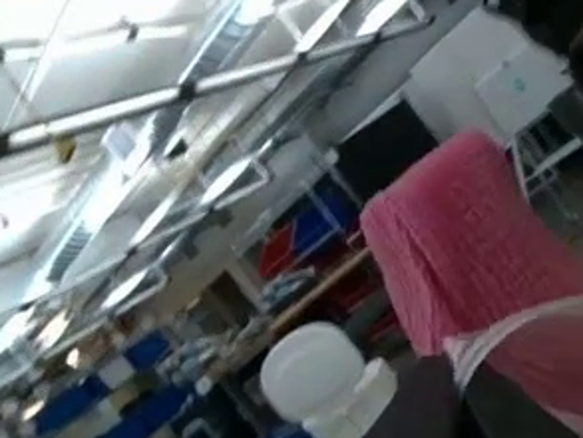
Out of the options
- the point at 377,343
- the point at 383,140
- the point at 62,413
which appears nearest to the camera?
the point at 377,343

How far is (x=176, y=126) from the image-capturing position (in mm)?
5347

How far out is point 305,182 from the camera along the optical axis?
18.656ft

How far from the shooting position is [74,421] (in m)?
5.337

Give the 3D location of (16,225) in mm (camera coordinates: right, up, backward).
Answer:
(-2028, -70, -5242)

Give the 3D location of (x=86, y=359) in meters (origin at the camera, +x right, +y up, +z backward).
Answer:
(-1.665, -1.171, -5.576)

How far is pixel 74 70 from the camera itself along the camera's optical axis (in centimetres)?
410.6

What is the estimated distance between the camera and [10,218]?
5.108 m

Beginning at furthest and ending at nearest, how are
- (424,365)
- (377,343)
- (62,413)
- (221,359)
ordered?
(62,413), (377,343), (221,359), (424,365)

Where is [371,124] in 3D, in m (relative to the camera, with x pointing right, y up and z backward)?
(0.615, 0.710, -4.916)

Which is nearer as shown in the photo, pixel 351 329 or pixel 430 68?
pixel 351 329

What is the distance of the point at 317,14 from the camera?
193.45 inches

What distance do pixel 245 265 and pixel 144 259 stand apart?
87.4cm

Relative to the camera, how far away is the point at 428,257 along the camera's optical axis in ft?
0.358

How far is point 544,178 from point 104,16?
10.683ft

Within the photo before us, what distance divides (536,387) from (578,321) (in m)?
0.013

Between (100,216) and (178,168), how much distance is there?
2.398 ft

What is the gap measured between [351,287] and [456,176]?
4.298 m

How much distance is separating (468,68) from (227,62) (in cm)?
174.5

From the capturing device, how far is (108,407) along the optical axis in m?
5.419

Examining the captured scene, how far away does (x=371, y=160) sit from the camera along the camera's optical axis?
4856 mm

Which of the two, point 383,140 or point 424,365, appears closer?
point 424,365

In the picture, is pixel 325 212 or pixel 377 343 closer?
pixel 377 343
